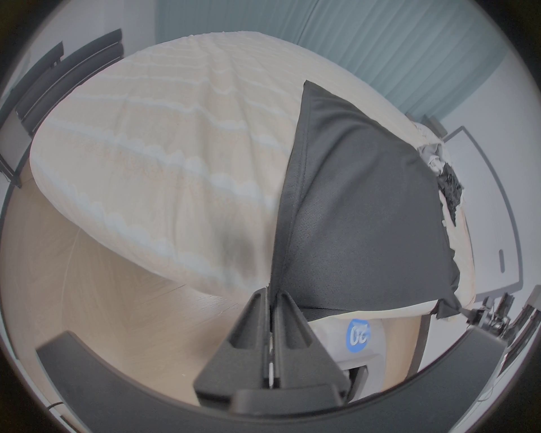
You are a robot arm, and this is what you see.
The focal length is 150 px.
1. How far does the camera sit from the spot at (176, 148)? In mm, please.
124 millimeters, roughly.
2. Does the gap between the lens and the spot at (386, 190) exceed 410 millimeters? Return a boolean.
False
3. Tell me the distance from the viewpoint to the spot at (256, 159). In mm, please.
The spot at (256, 159) sits about 150 millimeters away.
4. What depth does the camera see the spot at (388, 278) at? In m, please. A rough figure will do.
That's 0.15 meters.
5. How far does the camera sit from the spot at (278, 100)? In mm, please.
211 millimeters.
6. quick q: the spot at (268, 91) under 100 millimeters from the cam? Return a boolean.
False
